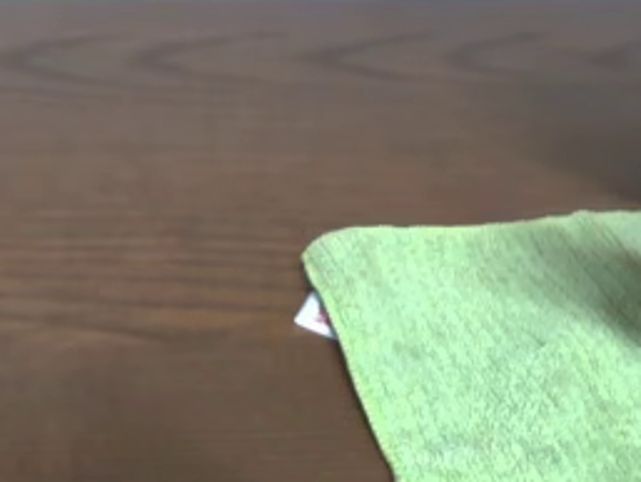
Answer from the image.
What's the depth of point x=185, y=315 in this frame? -> 33.3 centimeters
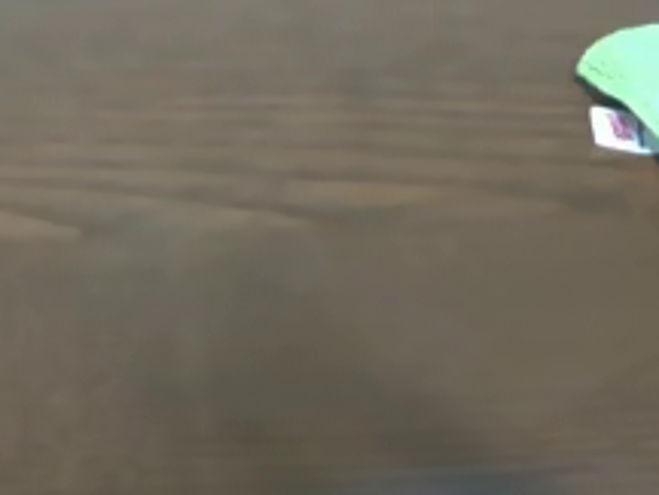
What's the depth of point x=395, y=349 in this frame? -> 29.2 centimeters
